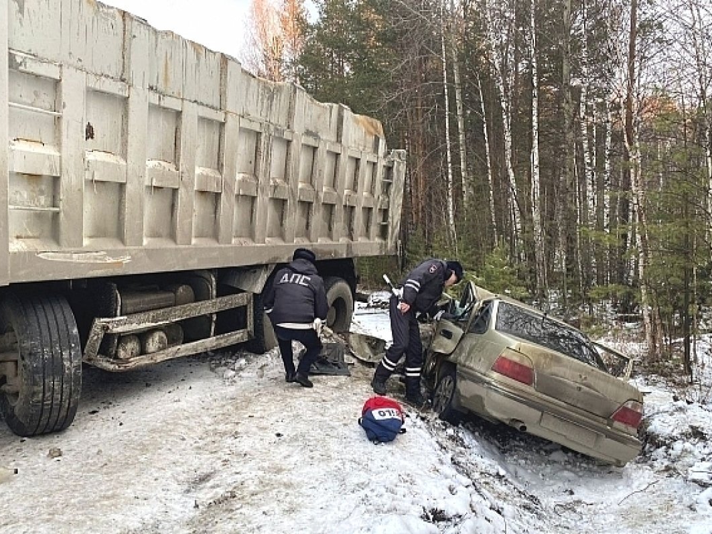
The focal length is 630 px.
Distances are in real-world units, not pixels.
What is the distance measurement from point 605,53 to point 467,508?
9.28m

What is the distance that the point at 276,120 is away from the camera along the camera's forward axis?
652 centimetres

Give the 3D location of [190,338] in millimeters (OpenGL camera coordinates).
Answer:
(-1590, -689, -6090)

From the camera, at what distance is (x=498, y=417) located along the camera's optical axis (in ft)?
16.4

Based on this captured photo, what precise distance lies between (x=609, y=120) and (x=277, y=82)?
8.88 metres

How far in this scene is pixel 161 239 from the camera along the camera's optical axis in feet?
17.2

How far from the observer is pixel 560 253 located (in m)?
14.2

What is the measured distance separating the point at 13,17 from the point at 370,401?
3396 millimetres

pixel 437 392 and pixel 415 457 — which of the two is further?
pixel 437 392

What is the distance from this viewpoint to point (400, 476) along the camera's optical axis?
154 inches

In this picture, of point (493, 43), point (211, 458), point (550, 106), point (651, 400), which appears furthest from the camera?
point (550, 106)

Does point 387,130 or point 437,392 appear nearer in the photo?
point 437,392

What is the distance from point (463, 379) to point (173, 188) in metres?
2.89

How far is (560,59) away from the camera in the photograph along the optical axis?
49.9 ft

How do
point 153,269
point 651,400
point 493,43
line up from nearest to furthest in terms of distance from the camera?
point 153,269
point 651,400
point 493,43

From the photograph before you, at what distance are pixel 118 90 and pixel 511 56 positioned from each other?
13529 mm

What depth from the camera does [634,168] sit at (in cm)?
910

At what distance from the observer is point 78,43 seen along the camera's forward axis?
13.9 ft

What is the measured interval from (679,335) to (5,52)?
383 inches

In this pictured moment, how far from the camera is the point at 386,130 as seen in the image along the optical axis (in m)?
20.0

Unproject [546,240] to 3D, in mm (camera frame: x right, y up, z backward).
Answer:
(4597, 645, -15286)

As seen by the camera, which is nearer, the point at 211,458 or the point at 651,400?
the point at 211,458

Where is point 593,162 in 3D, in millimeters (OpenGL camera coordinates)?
(5956, 2625, -15946)
